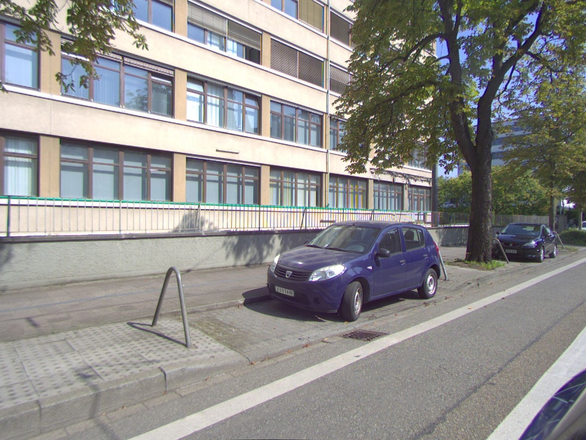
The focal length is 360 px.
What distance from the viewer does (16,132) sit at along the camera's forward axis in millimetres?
13618

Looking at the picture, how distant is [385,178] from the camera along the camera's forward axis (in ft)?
105

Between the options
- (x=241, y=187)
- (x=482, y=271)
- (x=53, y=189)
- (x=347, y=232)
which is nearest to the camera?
(x=347, y=232)

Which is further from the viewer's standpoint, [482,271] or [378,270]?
[482,271]

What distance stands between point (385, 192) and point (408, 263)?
89.5 ft

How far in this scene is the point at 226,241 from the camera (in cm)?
969

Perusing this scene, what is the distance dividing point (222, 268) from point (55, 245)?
3.86 metres

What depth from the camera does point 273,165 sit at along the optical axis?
2312 centimetres

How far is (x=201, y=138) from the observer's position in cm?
1922

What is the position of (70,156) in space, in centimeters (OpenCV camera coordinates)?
(-970, -267, 1523)

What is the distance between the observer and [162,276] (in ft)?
26.6

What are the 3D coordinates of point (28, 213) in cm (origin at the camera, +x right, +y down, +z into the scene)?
(-1041, -25, 1370)

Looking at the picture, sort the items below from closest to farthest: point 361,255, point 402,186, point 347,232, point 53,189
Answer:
point 361,255
point 347,232
point 53,189
point 402,186

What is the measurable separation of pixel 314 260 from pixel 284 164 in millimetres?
18092

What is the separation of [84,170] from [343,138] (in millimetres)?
11621

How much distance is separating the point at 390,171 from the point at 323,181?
9024 millimetres

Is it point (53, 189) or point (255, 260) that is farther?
point (53, 189)

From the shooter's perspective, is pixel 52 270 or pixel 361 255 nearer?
pixel 361 255

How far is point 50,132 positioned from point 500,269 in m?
16.8

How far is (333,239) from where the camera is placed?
6.77 m

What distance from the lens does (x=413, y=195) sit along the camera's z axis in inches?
1397

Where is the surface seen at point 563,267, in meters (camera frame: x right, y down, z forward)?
(8.44, 1.44, 11.93)

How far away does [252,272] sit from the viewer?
8.96m
